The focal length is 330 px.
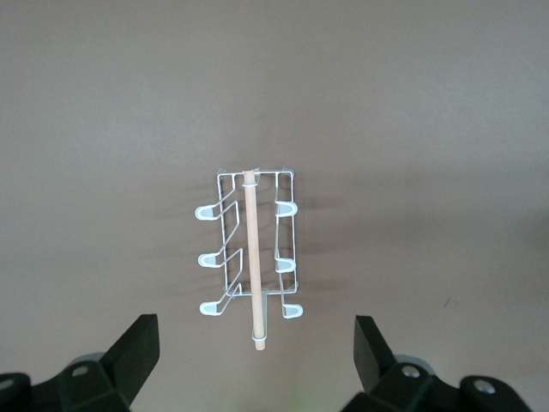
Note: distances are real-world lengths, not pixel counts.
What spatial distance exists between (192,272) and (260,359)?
223 mm

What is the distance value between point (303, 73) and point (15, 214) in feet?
1.896

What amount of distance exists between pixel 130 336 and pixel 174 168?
49.8 cm

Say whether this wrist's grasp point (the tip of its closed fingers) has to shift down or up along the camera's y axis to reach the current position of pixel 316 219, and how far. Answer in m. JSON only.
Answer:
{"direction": "up", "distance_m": 0.045}

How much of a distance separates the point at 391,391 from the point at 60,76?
0.678 metres

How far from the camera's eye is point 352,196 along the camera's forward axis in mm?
608

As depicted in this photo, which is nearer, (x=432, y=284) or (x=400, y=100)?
(x=400, y=100)

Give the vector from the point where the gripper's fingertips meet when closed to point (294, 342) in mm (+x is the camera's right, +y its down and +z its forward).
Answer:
(45, 202, 494)

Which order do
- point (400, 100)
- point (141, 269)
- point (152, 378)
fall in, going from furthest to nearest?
1. point (152, 378)
2. point (141, 269)
3. point (400, 100)

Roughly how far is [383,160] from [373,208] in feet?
0.290

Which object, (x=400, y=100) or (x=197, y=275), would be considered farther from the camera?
(x=197, y=275)

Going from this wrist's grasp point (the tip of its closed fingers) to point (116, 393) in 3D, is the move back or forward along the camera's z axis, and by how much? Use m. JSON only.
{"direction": "back", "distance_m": 0.076}

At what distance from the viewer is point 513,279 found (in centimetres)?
64.2

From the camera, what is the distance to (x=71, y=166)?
589 mm

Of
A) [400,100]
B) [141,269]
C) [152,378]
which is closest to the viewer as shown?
[400,100]

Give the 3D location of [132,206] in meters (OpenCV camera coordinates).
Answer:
(-0.264, -0.006, 0.605)

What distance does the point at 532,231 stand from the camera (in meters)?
0.625

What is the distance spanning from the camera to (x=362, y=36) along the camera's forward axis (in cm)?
55.9

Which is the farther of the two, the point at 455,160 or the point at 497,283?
the point at 497,283

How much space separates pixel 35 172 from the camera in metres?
0.590

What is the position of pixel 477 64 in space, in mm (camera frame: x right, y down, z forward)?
(346, -251, 570)

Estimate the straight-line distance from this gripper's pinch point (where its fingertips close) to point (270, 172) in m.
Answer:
0.451

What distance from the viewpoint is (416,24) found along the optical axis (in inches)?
21.91

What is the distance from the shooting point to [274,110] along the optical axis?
0.578m

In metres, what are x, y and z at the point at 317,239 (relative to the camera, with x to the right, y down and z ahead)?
(0.076, 0.055, 0.621)

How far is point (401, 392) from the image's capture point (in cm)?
9.5

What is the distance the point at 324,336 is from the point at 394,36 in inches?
22.13
